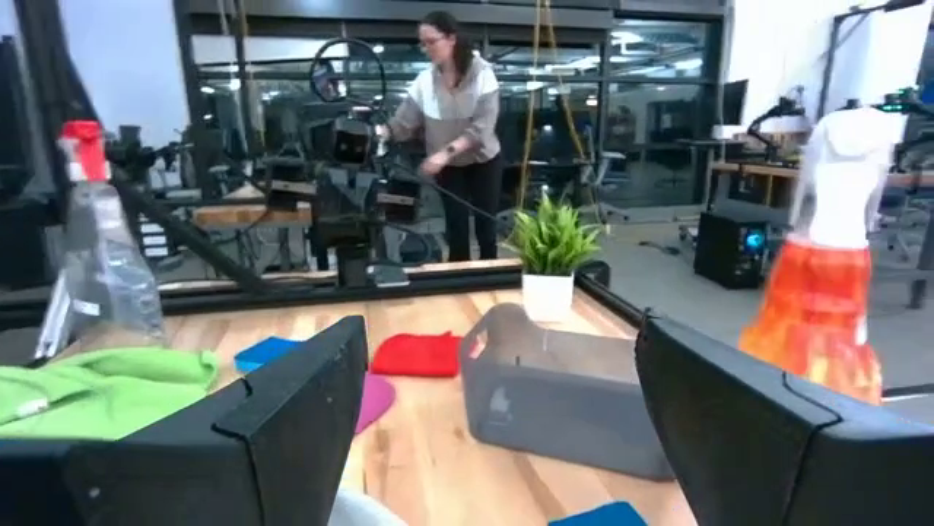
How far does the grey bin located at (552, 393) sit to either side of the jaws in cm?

Estimate: 6 cm right.

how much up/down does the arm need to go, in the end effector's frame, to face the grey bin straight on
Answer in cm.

Offset is 17 cm down.

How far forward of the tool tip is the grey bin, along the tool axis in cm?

Looks like 21 cm.

